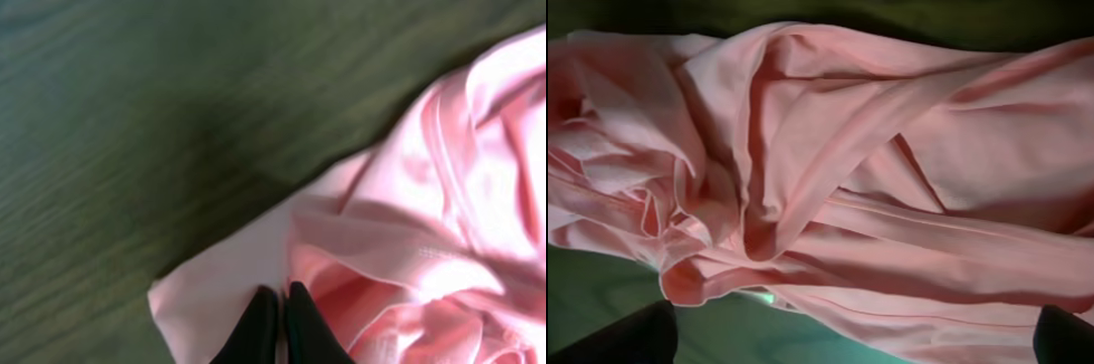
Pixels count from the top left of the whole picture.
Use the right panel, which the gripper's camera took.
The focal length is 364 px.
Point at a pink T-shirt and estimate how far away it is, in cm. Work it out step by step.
Location: (871, 177)
Endpoints: (856, 340), (862, 32)
Apparent size = sqrt((862 - 856)^2 + (340 - 32)^2) = 308 px
Physical size ≈ 18.3 cm
Depth = focal length * physical size / apparent size = 364 * 18.3 / 308 = 21.6 cm
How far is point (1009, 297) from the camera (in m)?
0.178
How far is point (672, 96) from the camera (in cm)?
22.6
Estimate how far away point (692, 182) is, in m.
0.218
